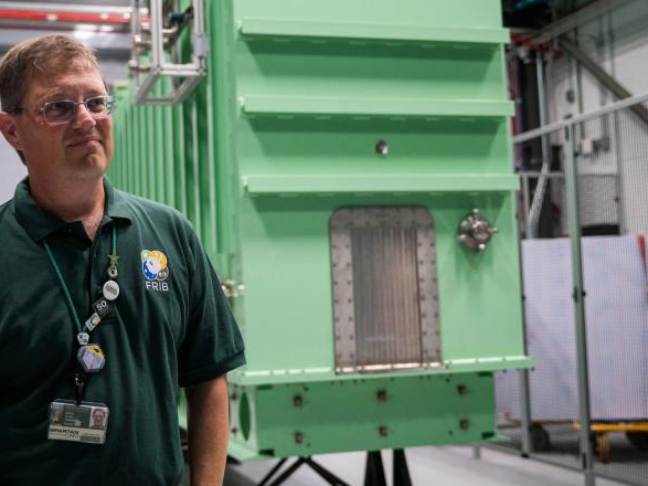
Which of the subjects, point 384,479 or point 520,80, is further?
point 520,80

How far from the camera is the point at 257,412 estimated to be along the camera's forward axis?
4082 millimetres

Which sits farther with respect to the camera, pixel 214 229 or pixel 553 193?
pixel 553 193

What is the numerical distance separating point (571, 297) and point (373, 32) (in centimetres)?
443

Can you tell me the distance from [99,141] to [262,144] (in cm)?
212

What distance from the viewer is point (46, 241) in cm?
195

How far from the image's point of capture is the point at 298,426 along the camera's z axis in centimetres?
414

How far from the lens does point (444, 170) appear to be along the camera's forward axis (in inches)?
173

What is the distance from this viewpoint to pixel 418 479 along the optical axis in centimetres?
725

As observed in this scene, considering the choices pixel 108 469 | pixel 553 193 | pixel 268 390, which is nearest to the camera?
pixel 108 469

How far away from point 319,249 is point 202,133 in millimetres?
1031

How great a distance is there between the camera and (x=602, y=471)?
7.25 m

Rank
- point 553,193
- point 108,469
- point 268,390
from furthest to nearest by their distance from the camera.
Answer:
point 553,193 > point 268,390 > point 108,469

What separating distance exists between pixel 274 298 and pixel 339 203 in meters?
0.56

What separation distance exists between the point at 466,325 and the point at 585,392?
2.97 metres

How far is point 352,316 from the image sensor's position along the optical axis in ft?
13.9

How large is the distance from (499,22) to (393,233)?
48.5 inches

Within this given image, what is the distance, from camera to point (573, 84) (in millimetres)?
10929

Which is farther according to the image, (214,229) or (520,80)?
(520,80)

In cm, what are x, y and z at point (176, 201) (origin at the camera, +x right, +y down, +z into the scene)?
(-95, -26, 554)

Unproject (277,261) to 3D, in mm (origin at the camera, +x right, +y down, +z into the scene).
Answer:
(-218, 85, 4101)

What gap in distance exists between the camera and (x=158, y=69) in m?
4.34

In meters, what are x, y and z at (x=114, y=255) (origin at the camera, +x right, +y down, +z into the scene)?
(-0.48, 0.03, 1.98)
